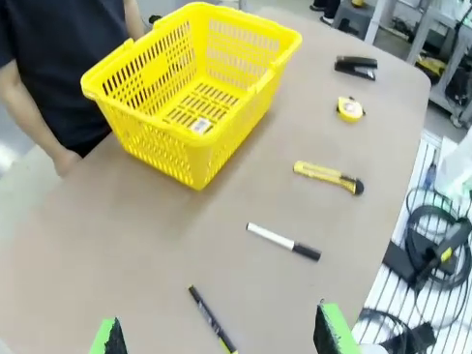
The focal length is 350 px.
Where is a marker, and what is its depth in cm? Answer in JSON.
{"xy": [309, 252], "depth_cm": 56.8}
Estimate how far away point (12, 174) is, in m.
1.77
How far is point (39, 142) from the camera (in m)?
0.82
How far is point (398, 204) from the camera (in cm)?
62.3
